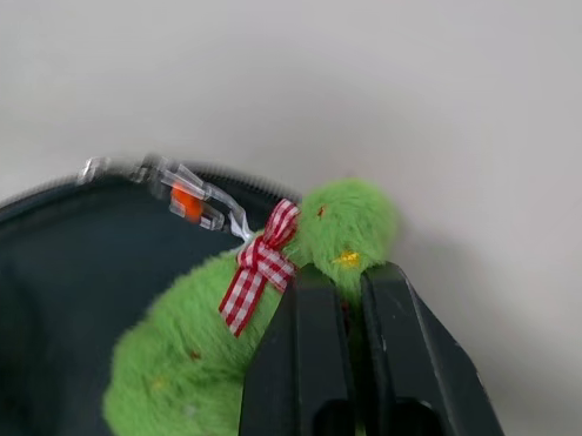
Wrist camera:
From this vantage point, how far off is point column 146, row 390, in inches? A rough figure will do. The estimated depth of point column 146, row 390 from the camera is 4 in.
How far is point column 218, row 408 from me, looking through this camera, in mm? Point column 218, row 408 has a depth from the camera of 89 mm.
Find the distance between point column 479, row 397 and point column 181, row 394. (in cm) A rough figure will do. A string stretched from point column 479, row 397 to point column 181, row 394 would measure 6 cm.
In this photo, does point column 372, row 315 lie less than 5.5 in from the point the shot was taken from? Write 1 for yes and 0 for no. 1
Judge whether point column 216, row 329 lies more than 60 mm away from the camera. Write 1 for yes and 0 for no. 1
